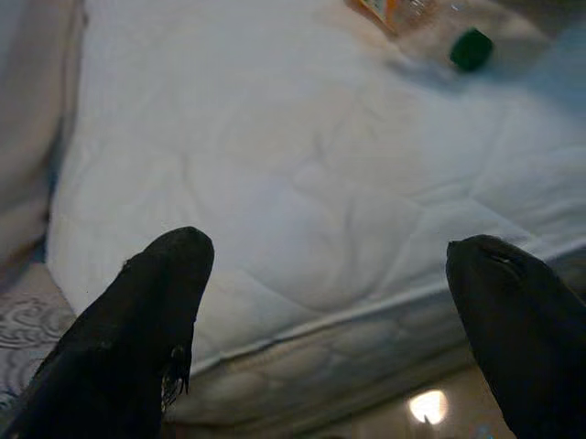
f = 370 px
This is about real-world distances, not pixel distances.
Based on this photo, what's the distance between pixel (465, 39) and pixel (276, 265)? I'd say 253 millimetres.
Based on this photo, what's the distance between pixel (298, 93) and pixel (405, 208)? I'd say 165 millimetres.
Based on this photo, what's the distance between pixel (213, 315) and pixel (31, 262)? I'd say 206 millimetres.
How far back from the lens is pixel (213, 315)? 321 millimetres or so.
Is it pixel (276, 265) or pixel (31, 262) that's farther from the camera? That's pixel (31, 262).
